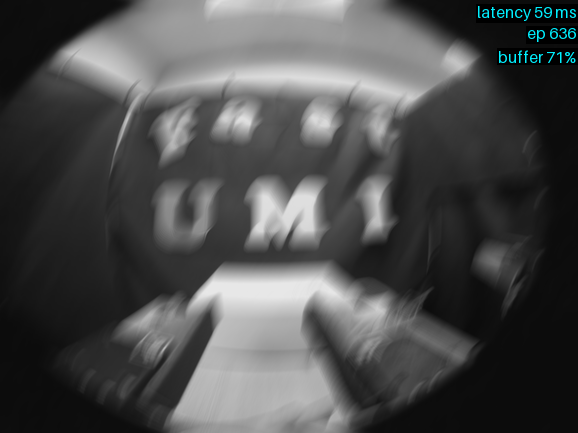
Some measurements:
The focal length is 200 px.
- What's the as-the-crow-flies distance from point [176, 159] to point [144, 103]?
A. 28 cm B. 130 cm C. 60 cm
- C
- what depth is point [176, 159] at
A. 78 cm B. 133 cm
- A
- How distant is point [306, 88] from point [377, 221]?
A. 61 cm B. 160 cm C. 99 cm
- C
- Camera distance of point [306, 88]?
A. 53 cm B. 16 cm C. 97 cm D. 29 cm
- C
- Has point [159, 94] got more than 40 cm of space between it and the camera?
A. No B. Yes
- B
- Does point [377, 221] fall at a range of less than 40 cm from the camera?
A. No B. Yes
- A
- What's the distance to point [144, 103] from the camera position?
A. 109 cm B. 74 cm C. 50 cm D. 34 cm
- B
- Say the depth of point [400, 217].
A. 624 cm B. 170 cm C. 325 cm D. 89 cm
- D
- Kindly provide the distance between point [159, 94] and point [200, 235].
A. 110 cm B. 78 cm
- A
